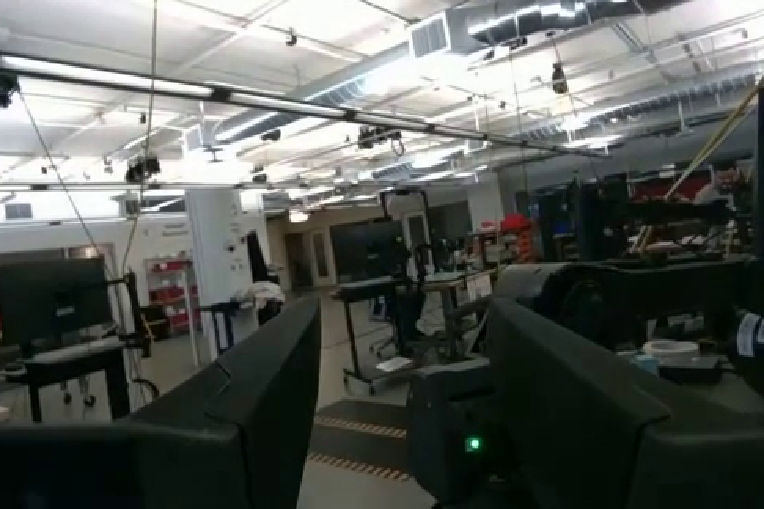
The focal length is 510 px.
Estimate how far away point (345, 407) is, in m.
3.97
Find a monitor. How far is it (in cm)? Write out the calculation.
Location: (52, 296)
Opposite edges: (47, 260), (58, 337)
Apparent size = √((58 − 47)² + (337 − 260)²) = 78 px
True size ≈ 42.5 cm
Distance from the camera = focal length × true size ÷ apparent size = 510 × 42.5 ÷ 78 = 277.9 cm
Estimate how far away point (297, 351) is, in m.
0.08
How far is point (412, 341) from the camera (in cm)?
465.1
